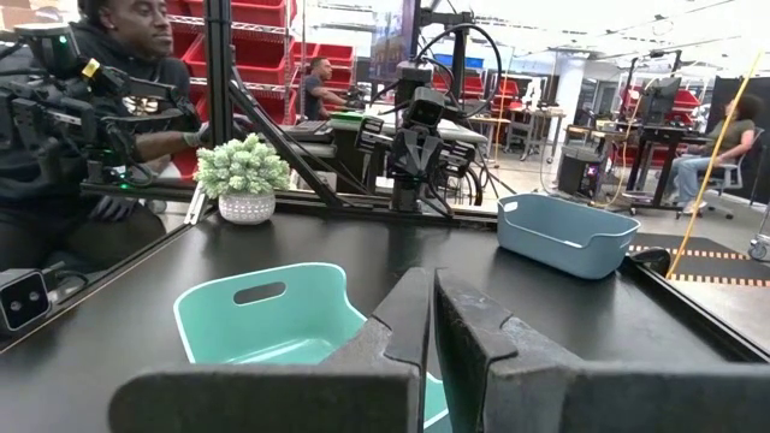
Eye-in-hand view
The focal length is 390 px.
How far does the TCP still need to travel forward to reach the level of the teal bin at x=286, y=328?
approximately 21.8 cm
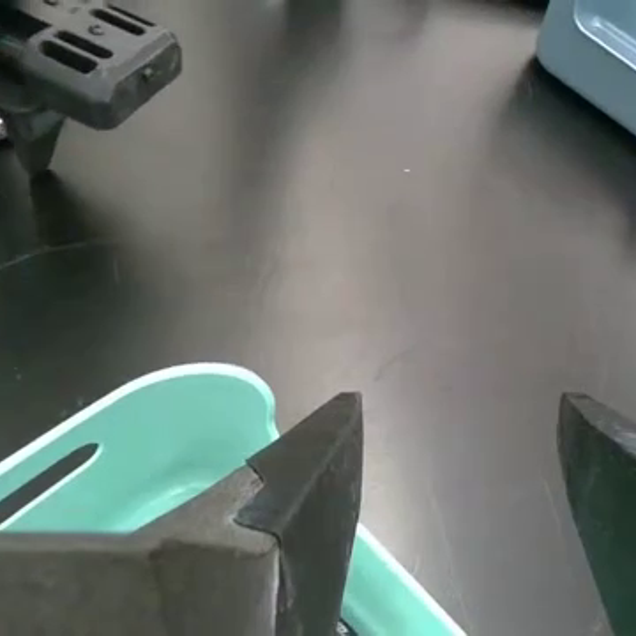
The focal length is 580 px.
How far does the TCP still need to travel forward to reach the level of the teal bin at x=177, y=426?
approximately 8.4 cm
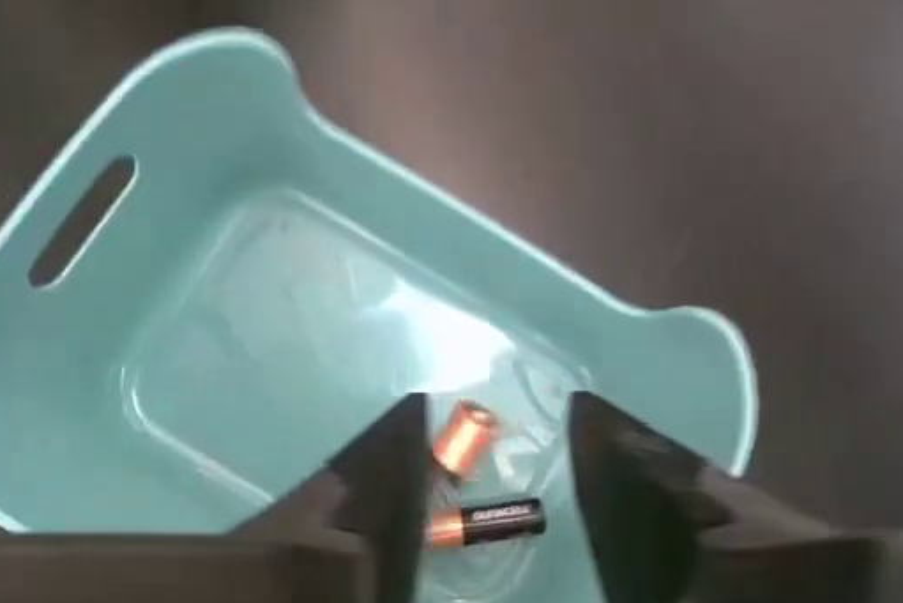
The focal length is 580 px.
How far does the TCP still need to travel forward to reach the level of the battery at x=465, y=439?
approximately 9.5 cm
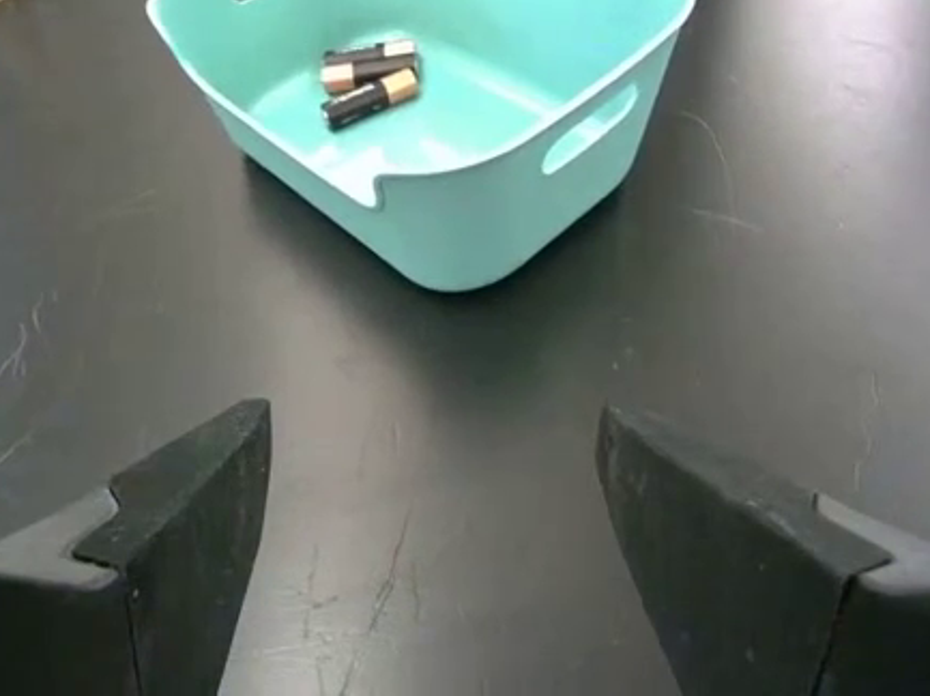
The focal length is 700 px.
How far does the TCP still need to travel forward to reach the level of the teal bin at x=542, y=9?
approximately 28.8 cm
